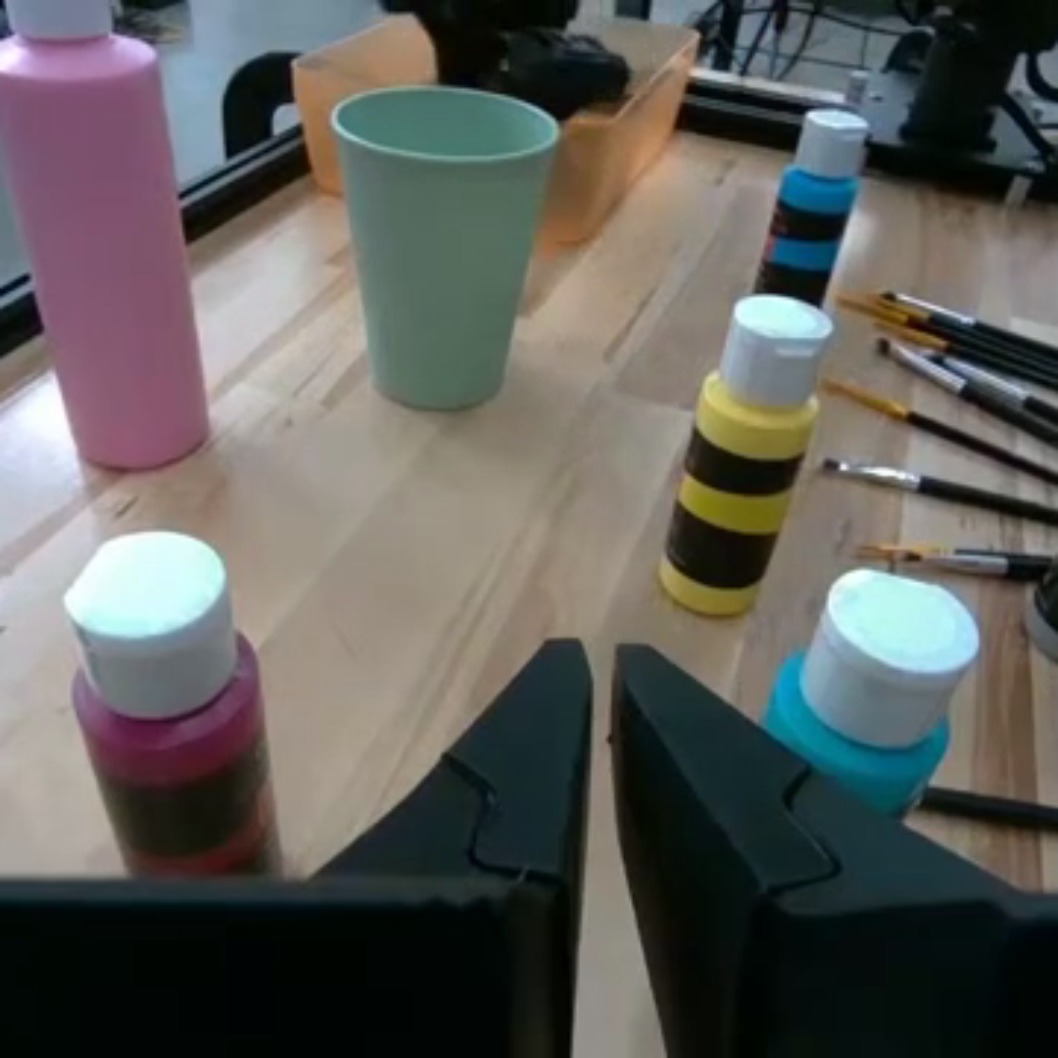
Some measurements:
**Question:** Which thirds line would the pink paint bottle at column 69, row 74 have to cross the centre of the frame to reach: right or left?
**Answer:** Right

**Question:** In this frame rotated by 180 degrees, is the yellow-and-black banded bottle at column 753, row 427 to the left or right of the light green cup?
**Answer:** Left

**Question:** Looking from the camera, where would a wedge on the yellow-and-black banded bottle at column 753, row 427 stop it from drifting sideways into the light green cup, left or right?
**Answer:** Left

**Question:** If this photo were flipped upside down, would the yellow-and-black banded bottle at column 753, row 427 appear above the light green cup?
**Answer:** Yes

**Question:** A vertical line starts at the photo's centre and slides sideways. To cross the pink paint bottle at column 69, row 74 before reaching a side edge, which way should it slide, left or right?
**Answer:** Left

